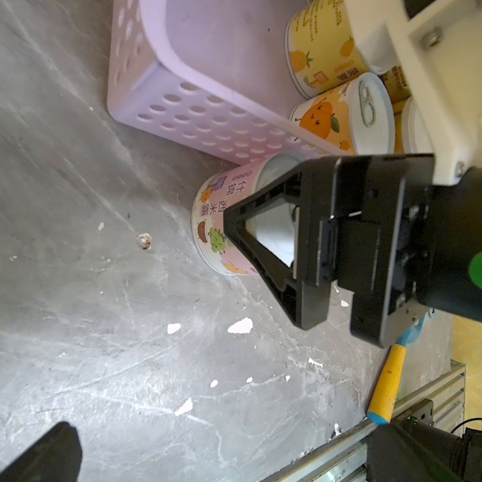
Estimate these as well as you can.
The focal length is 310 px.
Query: distance camera the lavender basket near <183, 123>
Give it in inches. Reply in plain English.
Result: The image puts the lavender basket near <183, 123> at a depth of 7 inches.
Query: Is the pink can near <214, 220> still farther away than 4 inches along the line the tool tip is pointing? (yes/no)
Result: yes
Query: On which side, left or right, of the fingers is the lavender basket near <183, 123>? Reply in plain English.
Result: Relative to my fingers, the lavender basket near <183, 123> is on my left.
Query: you need to point at the lavender basket near <183, 123> - up or down in your camera picture? Reply in plain English.
Result: Aiming the end effector at the lavender basket near <183, 123> requires, in the camera image, a move up.
